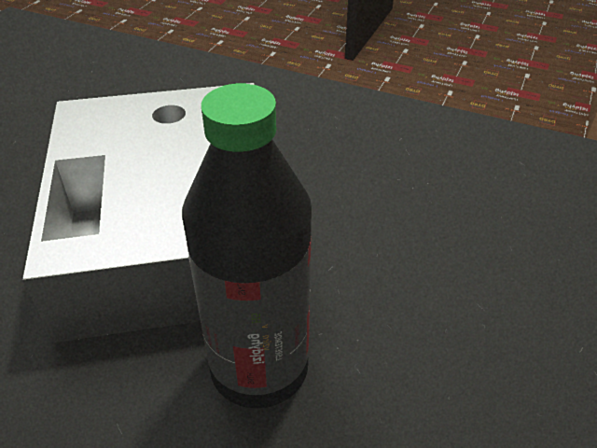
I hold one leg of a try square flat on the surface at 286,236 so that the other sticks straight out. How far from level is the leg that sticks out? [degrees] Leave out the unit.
24
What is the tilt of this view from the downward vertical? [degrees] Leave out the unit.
46
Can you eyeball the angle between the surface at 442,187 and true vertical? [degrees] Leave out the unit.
90
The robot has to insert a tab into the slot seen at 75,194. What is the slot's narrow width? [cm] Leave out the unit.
3.4
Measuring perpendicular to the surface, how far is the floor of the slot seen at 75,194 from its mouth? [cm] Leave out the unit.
5.0
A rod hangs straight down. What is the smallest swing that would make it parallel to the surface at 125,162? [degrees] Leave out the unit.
90
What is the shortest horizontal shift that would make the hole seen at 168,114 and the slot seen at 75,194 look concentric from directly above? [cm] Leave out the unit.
10.4
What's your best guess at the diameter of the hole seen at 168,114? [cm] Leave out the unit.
2.6
